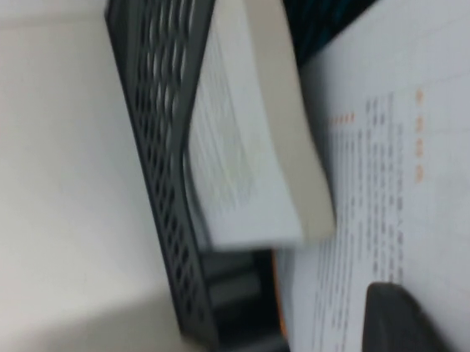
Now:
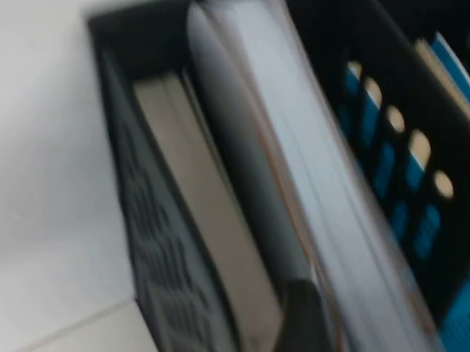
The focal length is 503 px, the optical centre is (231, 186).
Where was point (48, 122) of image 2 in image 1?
out of view
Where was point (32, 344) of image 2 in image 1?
[6, 33]
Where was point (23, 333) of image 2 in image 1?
[1, 16]
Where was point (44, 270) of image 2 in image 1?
out of view
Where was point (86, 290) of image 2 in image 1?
out of view
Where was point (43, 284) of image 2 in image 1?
out of view
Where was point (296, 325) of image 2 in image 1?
on the gripper
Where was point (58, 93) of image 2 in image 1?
out of view
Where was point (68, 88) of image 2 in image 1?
out of view
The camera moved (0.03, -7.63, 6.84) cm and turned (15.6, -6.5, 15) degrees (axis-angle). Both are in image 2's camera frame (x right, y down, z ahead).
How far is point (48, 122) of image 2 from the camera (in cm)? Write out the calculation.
Same point in image 1: out of view, so can't triangulate
Estimated depth ≈ 17.6 cm
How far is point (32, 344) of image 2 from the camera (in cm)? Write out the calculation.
Same point in image 1: (6, 33)
Lens distortion: small
Corrected for the turn = (6, 33) rotated by (-15.6, 6.5, -15) degrees = (64, 227)
Parallax in y = 227 - 344 = -117 px
Pixels from centre = 227 - 186 = 41 px
Depth = (focal length × move down - pixels from centre × move ahead) / parallax = (503 × (-7.63) - 41 × 6.84) / (-117) = (-3837.89 - 280.44) / (-117) = -4118.33 / (-117) = 35.2 cm
